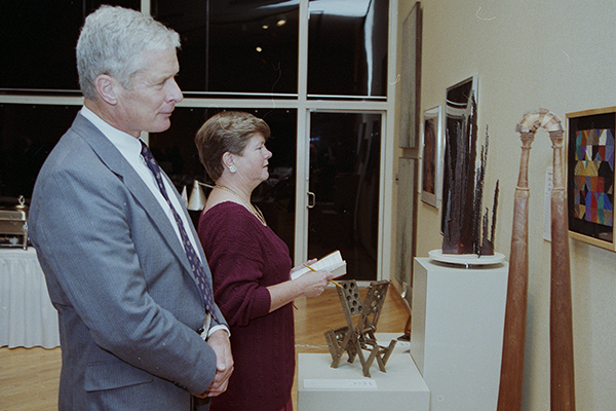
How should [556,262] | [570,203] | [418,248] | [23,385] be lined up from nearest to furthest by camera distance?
[556,262], [570,203], [23,385], [418,248]

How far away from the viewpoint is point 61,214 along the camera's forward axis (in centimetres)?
104

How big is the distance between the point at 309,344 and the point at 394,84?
11.7 feet

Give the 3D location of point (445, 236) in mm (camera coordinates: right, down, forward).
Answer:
(530, 121, 2039)

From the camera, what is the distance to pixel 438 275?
6.23 feet

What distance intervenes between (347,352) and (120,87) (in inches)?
55.8

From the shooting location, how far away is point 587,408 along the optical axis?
68.2 inches

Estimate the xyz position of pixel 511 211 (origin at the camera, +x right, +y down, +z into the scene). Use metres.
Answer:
(0.94, 0.03, 2.44)

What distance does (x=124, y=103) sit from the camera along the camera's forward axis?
116 centimetres

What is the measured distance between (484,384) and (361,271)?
4.68 m

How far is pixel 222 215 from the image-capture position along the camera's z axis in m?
1.71

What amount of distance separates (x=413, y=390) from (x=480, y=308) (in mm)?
383

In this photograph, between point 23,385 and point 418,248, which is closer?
point 23,385

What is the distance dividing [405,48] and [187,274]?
5001 millimetres

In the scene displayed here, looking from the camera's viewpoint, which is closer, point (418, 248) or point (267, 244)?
point (267, 244)

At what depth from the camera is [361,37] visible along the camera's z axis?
6430 mm

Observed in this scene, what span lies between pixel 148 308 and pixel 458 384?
131 centimetres

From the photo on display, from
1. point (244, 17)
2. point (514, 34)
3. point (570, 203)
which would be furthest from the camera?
point (244, 17)

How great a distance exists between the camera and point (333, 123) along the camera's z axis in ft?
21.4

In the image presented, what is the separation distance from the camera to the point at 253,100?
6473 millimetres

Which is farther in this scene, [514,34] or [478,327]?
[514,34]

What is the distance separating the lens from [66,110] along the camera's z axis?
646cm

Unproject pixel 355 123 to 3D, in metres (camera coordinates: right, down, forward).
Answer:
(0.59, -1.01, 6.52)
